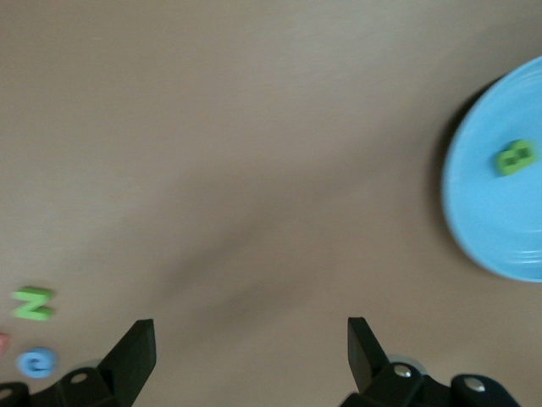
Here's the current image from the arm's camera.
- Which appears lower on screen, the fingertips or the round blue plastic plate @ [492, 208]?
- The fingertips.
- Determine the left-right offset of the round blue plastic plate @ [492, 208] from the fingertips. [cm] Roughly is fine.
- 21 centimetres right.
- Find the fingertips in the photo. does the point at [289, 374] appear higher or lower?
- Lower.
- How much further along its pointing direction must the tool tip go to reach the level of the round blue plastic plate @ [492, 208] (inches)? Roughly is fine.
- 5 inches.
